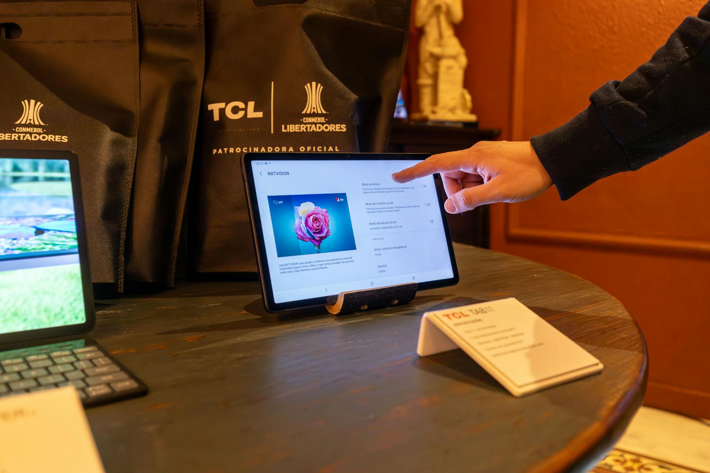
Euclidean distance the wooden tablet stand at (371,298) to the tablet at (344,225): 10 cm
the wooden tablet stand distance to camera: 86 cm
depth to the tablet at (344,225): 89 cm
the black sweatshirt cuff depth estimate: 88 cm
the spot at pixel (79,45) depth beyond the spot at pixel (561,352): 24 cm
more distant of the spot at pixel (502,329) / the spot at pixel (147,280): the spot at pixel (147,280)
